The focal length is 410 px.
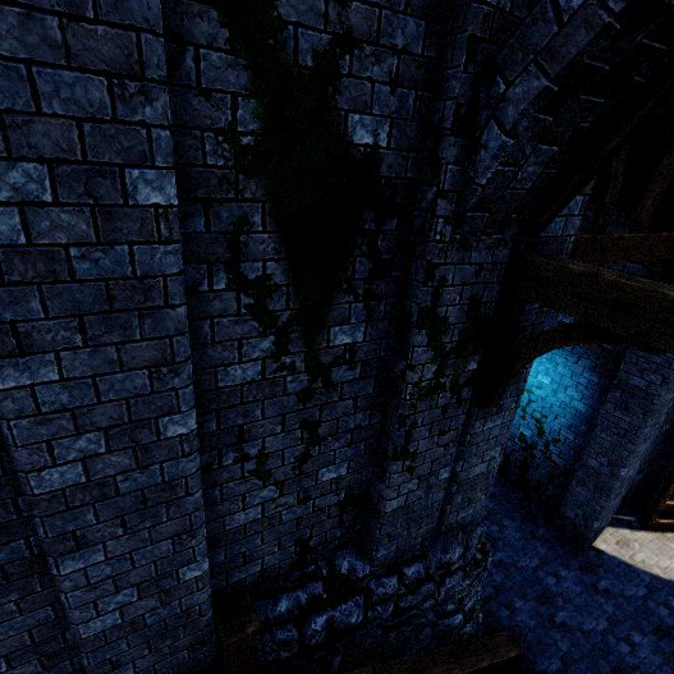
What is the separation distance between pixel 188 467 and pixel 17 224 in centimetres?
181

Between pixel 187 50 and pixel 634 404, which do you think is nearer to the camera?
pixel 187 50

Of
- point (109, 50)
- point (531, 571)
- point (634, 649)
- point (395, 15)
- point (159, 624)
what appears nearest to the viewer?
point (109, 50)

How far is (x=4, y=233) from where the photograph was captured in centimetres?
191

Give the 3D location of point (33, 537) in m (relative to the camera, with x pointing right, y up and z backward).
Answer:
(-2.15, -1.43, -2.81)

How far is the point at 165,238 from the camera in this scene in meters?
2.27

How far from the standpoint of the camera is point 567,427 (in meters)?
9.47

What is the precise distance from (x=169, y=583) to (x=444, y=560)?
3577 mm

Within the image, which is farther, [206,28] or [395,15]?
[395,15]

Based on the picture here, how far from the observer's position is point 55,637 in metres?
3.21

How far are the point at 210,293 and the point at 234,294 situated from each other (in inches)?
6.7

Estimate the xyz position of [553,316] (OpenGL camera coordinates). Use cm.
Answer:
(496, 43, -948)

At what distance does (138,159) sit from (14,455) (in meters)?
1.81

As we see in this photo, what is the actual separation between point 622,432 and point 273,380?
8.07 m

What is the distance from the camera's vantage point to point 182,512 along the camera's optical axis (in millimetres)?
3025

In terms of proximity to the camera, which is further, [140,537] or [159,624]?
[159,624]

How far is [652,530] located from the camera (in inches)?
387

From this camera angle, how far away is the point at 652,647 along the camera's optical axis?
23.9 ft

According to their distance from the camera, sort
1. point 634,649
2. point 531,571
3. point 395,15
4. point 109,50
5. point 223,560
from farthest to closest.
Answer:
point 531,571
point 634,649
point 223,560
point 395,15
point 109,50

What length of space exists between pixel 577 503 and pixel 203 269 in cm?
996

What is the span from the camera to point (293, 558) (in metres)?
4.39

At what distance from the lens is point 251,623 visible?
3.78 m

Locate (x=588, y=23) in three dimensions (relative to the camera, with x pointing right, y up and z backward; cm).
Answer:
(136, 168, -233)
